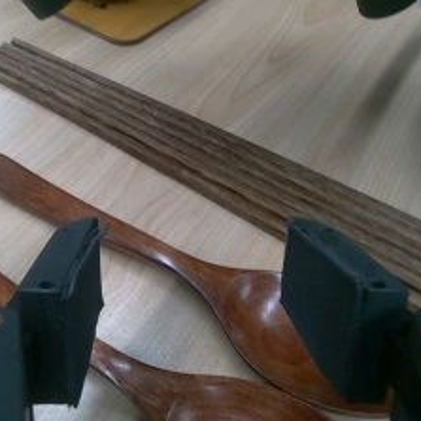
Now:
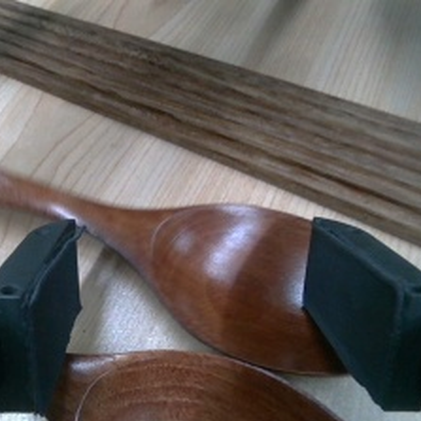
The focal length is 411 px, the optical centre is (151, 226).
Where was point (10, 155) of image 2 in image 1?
[113, 208]
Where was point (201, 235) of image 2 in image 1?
[261, 292]
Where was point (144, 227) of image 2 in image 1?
[221, 279]
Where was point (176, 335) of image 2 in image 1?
[236, 369]
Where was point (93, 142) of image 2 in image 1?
[178, 207]
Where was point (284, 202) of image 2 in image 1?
hidden
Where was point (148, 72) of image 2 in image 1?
[225, 158]
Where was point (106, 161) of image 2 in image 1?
[188, 224]
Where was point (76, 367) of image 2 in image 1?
[167, 379]
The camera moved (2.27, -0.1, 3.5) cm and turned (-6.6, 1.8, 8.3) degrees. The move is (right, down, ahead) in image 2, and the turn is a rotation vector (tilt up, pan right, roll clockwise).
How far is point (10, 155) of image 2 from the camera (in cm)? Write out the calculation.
Same point in image 1: (113, 208)
Lens distortion: small
Without the rotation = (113, 208) rotated by (6.6, -1.8, -8.3) degrees = (94, 167)
Parallax in x = 94 - 10 = 84 px
Pixels from centre = 94 - 151 = -57 px
Depth = (focal length * move right - pixels from centre * move ahead) / parallax = (411 * 2.27 - (-57) * 3.5) / 84 = (932.97 - (-199.5)) / 84 = 1132.47 / 84 = 13.5 cm
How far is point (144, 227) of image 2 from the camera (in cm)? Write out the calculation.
Same point in image 1: (221, 279)
Lens distortion: small
Without the rotation = (221, 279) rotated by (6.6, -1.8, -8.3) degrees = (211, 222)
Parallax in x = 211 - 144 = 67 px
Pixels from centre = 211 - 151 = 60 px
Depth = (focal length * move right - pixels from centre * move ahead) / parallax = (411 * 2.27 - 60 * 3.5) / 67 = (932.97 - 210) / 67 = 722.97 / 67 = 10.8 cm
